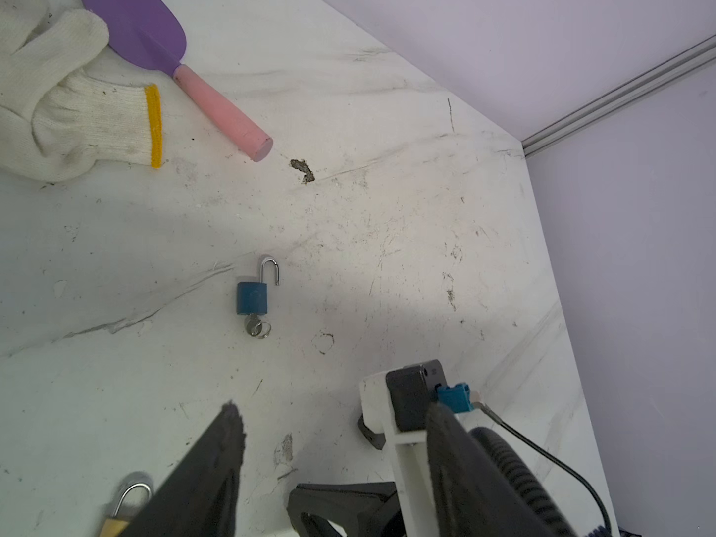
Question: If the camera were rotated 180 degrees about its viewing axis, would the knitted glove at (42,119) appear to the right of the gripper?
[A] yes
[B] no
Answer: A

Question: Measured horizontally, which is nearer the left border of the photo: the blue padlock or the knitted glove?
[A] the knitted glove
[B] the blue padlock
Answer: A

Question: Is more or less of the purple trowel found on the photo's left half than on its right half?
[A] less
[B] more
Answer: B

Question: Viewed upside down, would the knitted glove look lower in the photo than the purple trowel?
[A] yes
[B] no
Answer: B

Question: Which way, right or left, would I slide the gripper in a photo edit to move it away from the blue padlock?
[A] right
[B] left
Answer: A

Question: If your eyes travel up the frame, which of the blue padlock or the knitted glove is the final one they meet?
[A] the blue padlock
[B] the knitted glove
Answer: B

